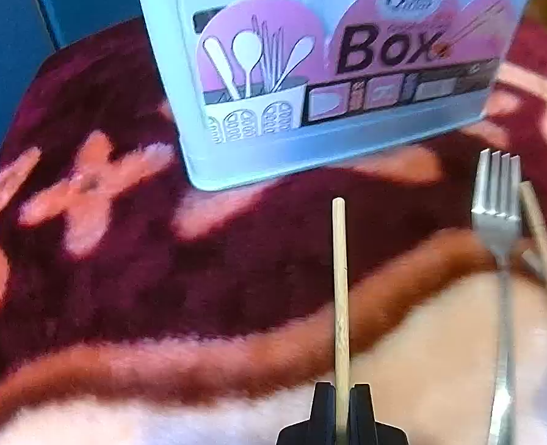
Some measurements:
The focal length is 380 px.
does the wooden chopstick at x=340, y=280 sit further than 67 mm away from the lens
(Y/N)
Y
Judging from the image, how far is the wooden chopstick at x=340, y=280 from the point at x=89, y=354? (Unit: millimeters) Just the number.
113
Estimate how far the point at x=494, y=94 lies from the point at x=134, y=3 in the physical scene. (Unit: millimeters) Just the number.
541
